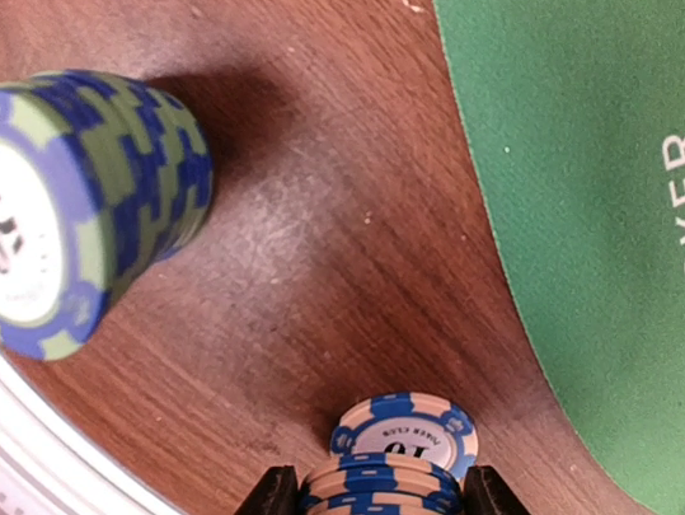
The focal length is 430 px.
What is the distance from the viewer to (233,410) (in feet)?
0.360

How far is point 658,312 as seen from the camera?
0.085m

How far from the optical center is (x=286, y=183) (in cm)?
8.6

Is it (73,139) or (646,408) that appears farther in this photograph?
(646,408)

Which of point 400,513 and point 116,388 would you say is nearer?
point 400,513

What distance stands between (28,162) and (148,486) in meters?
0.132

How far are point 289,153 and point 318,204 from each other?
0.012 m

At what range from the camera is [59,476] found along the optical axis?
0.136 metres

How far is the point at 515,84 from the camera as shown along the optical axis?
0.072 meters

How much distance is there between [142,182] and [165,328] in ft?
0.188

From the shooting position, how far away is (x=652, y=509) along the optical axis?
11.2cm

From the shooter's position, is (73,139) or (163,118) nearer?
(73,139)

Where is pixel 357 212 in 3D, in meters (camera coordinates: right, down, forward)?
(0.003, -0.009, 0.087)

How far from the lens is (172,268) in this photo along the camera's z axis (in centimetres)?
9.6

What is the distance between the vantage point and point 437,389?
0.330ft

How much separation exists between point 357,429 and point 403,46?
0.088 m

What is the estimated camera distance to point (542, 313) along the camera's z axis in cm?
8.8

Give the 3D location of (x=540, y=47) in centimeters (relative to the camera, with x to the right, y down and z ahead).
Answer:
(3.7, -4.0, 6.9)

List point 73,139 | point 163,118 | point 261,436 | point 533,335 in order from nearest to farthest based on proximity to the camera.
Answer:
point 73,139
point 163,118
point 533,335
point 261,436

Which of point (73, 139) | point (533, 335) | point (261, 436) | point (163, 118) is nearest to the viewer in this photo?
point (73, 139)

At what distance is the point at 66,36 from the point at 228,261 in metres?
0.068

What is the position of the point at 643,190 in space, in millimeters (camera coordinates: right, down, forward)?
(64, -15, 75)

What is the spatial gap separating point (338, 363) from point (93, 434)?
9.5 cm
